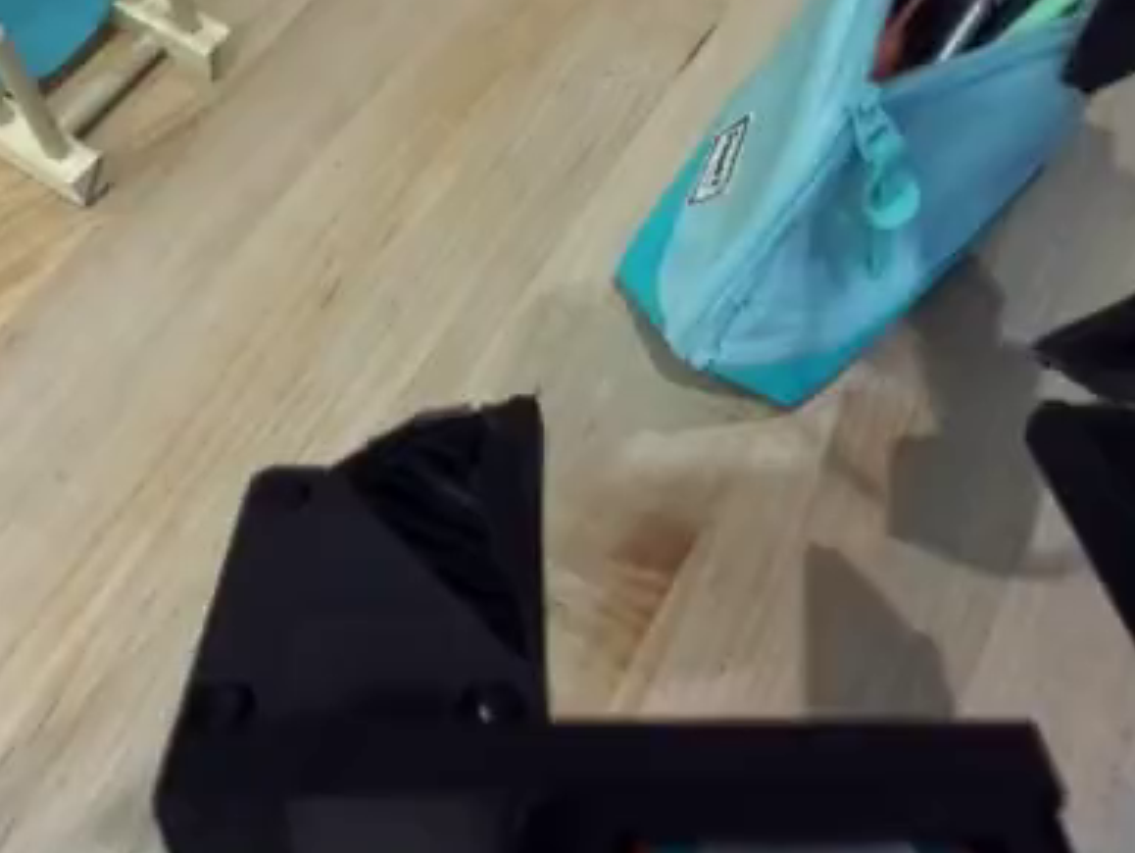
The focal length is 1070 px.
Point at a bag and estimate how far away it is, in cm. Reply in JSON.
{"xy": [854, 175], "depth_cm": 29.5}
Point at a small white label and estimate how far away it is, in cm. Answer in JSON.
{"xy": [727, 142], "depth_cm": 35.2}
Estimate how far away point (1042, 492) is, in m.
0.351
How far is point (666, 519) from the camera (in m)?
0.338
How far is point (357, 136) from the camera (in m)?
0.391
